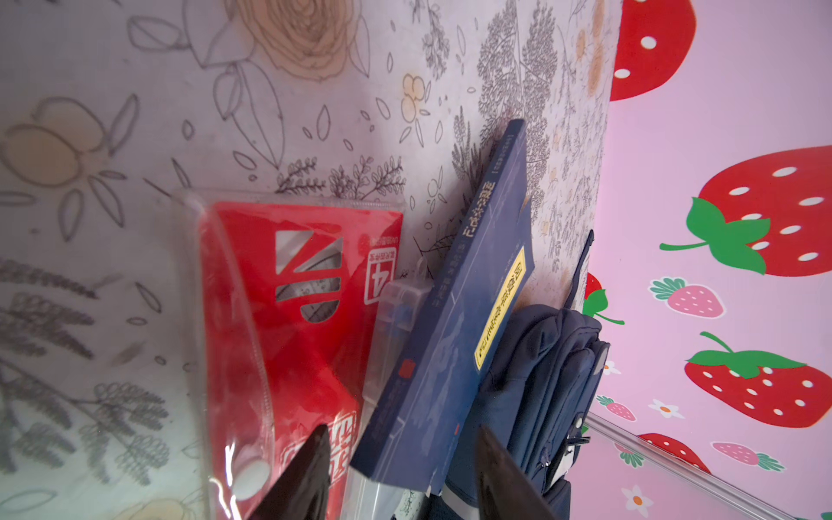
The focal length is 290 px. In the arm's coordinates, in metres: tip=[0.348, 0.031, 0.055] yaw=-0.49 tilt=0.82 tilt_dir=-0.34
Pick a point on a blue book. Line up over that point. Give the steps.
Blue book: pixel (405, 448)
Going straight down, the gripper lands at: (379, 423)
Gap right in the picture ≈ 0.010 m
Gap up in the picture ≈ -0.017 m
Picture right, in the arm's axes = (cos(yaw), sin(yaw)) = (cos(-0.49), sin(-0.49)) = (0.882, -0.471)
Picture up, in the arm's axes = (-sin(yaw), cos(yaw)) = (0.471, 0.882)
Move = gap right × picture right + gap up × picture up = 0.010 × (0.882, -0.471) + (-0.017) × (0.471, 0.882) = (0.001, -0.020) m
Goal = tip + move = (0.348, 0.031) + (0.001, -0.020) = (0.349, 0.011) m
Length of the move = √(0.001² + (-0.020)²) = 0.02002 m
Lined up to begin with (within 0.02 m)? 0.02002 ≥ 0.02, so no
